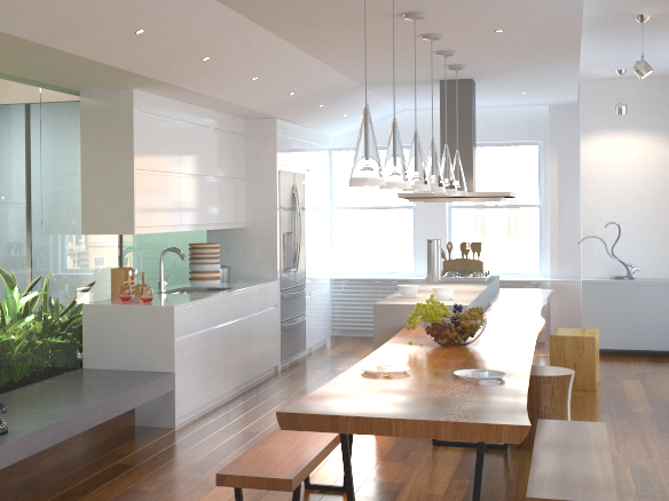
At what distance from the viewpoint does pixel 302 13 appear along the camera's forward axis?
5.57m

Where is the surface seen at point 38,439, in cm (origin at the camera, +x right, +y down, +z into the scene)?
(-145, 93, 491)

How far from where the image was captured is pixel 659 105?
33.8 ft

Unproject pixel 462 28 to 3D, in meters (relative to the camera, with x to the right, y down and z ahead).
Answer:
(0.76, -1.34, 6.17)

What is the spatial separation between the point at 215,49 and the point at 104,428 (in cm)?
246

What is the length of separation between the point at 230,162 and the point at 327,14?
3.22 meters

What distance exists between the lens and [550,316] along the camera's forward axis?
36.3 feet

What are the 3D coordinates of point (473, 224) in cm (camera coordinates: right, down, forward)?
(152, -29, 1139)

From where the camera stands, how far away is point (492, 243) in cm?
1136

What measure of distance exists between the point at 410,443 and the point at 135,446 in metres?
1.68

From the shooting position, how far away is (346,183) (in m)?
11.7

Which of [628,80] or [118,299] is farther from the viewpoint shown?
[628,80]

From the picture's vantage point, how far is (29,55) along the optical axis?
5.19m

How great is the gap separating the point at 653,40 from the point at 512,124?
3233 mm

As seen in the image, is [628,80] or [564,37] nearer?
[564,37]

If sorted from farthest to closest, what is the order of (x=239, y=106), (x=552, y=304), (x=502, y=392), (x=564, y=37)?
(x=552, y=304) > (x=239, y=106) > (x=564, y=37) > (x=502, y=392)

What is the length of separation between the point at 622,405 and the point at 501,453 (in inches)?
73.8

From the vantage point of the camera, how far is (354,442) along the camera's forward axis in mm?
6355

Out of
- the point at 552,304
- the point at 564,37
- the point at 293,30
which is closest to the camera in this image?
the point at 293,30

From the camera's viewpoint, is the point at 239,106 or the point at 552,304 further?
the point at 552,304

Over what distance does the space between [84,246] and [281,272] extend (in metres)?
2.64

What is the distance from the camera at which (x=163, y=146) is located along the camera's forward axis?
7.19 metres

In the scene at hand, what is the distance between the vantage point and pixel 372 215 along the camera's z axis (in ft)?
38.1
